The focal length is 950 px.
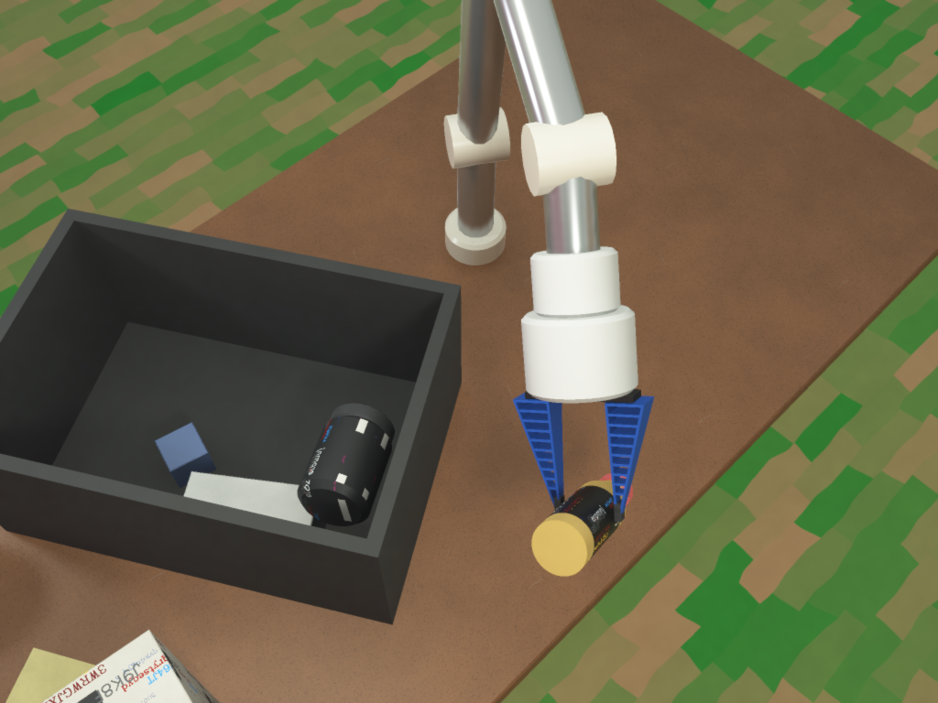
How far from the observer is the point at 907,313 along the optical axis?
2.000 metres

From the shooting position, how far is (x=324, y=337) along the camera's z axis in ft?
3.124

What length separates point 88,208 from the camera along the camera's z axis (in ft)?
7.051

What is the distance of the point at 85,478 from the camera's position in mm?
742

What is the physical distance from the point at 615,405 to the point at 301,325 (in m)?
0.374

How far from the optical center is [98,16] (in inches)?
98.75

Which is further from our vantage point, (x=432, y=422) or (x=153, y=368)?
(x=153, y=368)

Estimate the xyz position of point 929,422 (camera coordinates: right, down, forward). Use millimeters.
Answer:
(902, 139, 1860)

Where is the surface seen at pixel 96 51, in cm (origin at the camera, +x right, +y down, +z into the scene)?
(-95.4, -76.9, 243.3)

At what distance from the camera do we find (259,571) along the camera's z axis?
2.662 ft

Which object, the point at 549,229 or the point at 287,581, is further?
the point at 287,581

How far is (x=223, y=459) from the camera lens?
3.072 ft

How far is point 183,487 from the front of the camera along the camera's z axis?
0.920 m

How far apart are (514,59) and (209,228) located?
0.537 meters

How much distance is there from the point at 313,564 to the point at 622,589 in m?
1.031

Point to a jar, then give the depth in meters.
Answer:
(347, 465), 0.804 meters

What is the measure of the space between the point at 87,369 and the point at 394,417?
315 millimetres

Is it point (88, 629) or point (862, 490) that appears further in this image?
point (862, 490)
